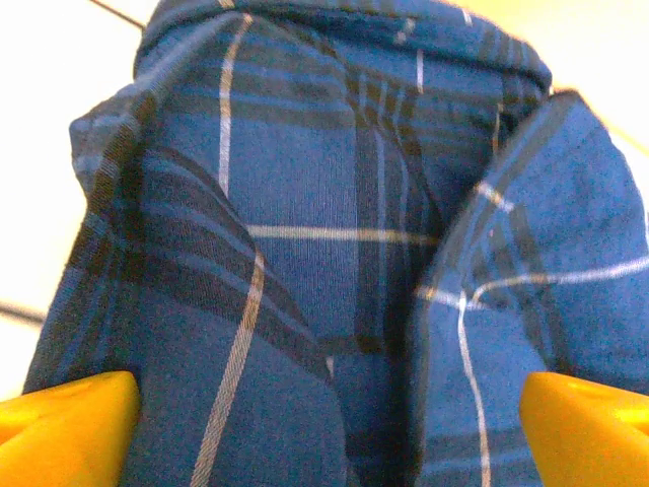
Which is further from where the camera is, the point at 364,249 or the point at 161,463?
the point at 364,249

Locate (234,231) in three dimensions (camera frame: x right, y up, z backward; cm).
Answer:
(-2.4, 0.4, -11.2)

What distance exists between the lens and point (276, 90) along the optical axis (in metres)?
0.14

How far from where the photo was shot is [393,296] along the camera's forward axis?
139mm

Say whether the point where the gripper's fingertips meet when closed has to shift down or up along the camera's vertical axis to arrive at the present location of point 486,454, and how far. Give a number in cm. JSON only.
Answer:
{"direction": "down", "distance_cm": 3.1}

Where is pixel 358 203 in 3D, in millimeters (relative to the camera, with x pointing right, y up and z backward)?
(12, 15, -138)

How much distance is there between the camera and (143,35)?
5.12 inches

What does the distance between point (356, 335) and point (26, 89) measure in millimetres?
126

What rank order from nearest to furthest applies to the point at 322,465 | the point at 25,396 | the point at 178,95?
the point at 25,396
the point at 322,465
the point at 178,95

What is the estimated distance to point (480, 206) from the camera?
138 millimetres

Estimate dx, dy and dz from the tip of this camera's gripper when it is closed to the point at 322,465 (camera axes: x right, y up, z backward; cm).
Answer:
(-0.1, -2.0, -0.5)

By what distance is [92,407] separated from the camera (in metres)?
0.08

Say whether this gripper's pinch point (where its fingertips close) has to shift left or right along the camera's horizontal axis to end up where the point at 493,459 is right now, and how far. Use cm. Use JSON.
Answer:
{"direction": "right", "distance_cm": 5.2}

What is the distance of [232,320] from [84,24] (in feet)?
0.36

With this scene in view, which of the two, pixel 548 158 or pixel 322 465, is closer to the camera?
pixel 322 465

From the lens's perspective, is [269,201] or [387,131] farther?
[387,131]

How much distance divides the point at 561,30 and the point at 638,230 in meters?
0.16

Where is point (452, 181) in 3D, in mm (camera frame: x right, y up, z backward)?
(54, 27, -165)

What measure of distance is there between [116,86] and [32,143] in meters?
0.03

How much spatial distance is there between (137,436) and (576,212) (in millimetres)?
158

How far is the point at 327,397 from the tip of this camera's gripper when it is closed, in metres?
0.01

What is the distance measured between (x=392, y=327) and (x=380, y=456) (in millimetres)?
41

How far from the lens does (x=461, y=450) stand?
4.84 inches

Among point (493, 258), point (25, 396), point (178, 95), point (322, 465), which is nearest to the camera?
point (25, 396)

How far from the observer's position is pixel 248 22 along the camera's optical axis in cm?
13.9

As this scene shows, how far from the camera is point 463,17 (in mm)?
164

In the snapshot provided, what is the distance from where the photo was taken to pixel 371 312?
13.4 centimetres
